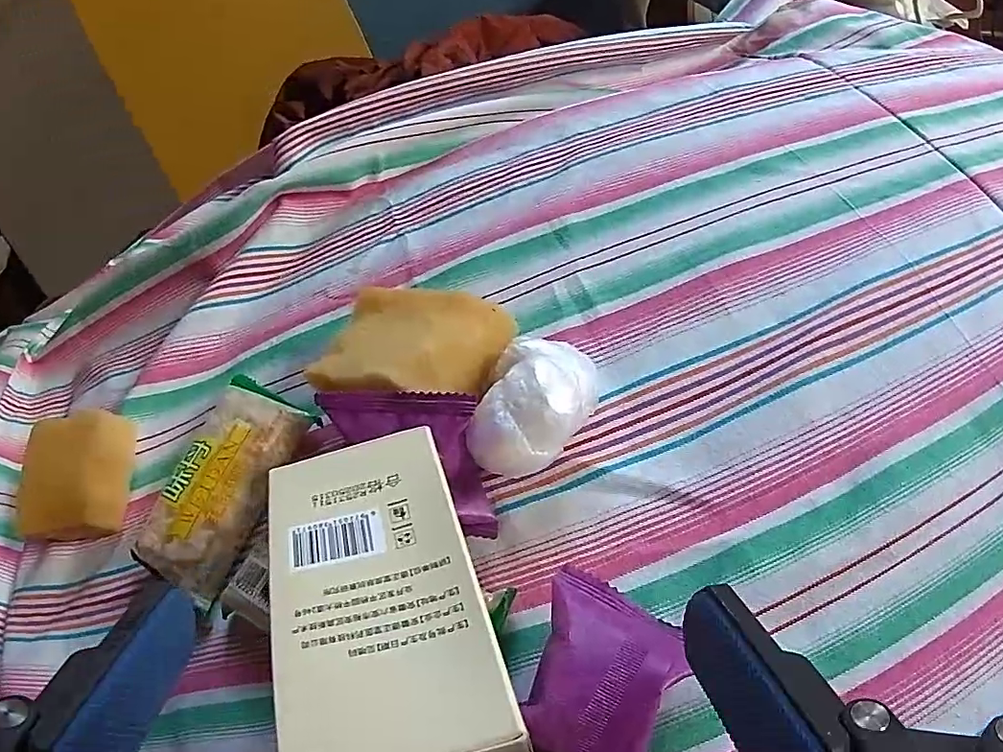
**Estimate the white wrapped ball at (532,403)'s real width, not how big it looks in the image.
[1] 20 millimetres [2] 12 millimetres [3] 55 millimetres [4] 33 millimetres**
[4]

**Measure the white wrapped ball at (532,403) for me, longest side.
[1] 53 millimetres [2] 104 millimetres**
[1]

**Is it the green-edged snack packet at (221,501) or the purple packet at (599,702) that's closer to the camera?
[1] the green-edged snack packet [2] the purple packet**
[2]

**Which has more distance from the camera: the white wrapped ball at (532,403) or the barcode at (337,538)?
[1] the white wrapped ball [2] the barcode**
[1]

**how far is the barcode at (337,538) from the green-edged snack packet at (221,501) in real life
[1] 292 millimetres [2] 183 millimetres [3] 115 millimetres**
[3]

